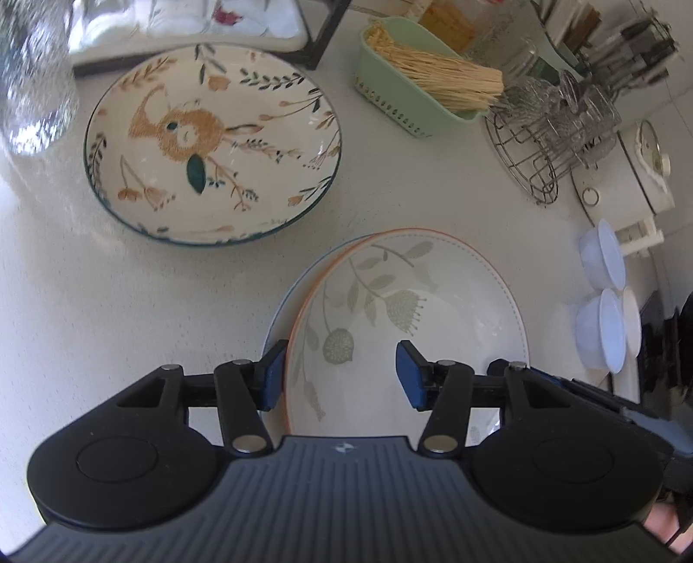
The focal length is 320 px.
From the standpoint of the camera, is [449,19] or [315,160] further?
[449,19]

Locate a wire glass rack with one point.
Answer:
(541, 143)

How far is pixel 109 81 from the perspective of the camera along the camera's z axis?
180 mm

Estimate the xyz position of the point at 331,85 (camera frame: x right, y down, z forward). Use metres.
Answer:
(-0.013, -0.177, 0.273)

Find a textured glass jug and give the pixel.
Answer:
[34,86]

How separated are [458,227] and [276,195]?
0.554 ft

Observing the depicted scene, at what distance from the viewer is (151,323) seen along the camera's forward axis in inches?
6.38

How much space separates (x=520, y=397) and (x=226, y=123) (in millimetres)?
240

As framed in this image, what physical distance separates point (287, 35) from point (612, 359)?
550 millimetres

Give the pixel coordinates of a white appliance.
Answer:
[628,173]

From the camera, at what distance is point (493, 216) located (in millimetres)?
316

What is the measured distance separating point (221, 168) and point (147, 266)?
0.266 ft

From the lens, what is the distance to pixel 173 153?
7.39 inches

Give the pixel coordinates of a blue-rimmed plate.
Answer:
[277,320]

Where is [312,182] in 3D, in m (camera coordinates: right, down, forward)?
(-0.022, -0.060, 0.211)

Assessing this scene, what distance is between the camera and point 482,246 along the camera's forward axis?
0.967 ft

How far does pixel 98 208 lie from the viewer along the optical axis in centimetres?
16.3

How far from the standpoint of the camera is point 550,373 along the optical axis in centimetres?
29.9

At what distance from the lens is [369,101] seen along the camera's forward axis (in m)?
0.287

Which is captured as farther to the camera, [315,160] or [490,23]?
[490,23]
